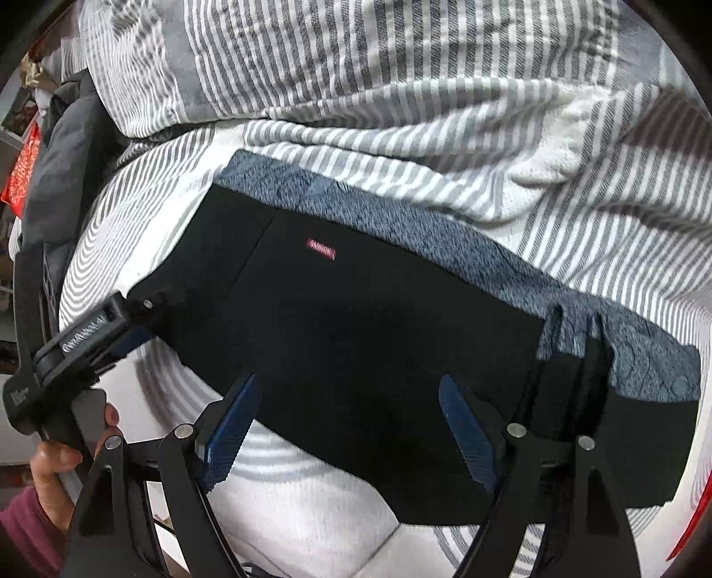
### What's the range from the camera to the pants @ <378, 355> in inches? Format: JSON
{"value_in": 7.2}

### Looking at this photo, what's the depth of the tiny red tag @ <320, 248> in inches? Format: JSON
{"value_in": 7.5}

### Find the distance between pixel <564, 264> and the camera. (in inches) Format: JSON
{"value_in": 7.1}

